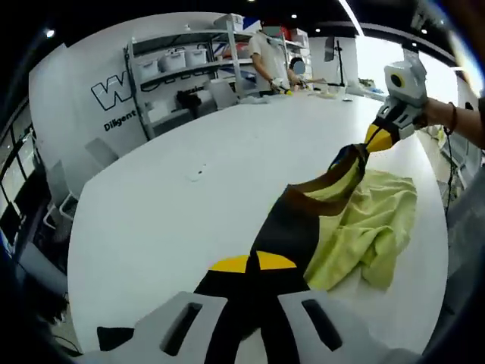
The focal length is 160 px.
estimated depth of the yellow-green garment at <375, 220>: 17.9 cm
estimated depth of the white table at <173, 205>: 30.3 cm
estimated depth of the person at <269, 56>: 121.1 cm
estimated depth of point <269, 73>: 130.6 cm
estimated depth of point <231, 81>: 217.9 cm
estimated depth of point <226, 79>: 218.7 cm
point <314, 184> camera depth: 16.4 cm
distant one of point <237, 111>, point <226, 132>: Point <237, 111>
